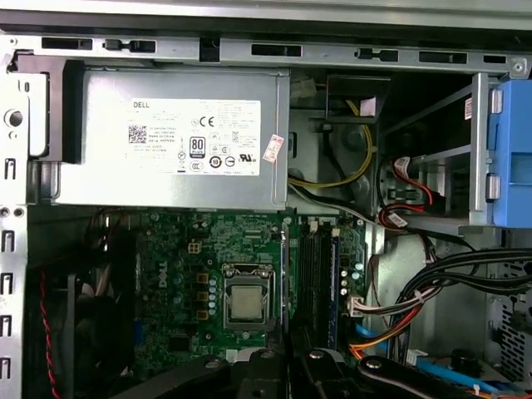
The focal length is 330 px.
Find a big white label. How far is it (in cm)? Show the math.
Pixel: (195, 137)
Endpoints: (128, 135), (259, 138)
Span in pixels = sqrt((259 - 128)**2 + (138 - 135)**2) = 131 px
True span ~ 7.4 cm
Distance from the camera = focal length * true span / span in pixels = 330 * 7.4 / 131 = 18.6 cm
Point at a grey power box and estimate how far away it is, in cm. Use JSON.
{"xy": [167, 185], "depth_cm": 18.7}
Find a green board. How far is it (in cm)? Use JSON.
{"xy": [162, 250], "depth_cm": 32.9}
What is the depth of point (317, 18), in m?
0.172
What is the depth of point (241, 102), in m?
0.186
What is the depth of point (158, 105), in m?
0.185
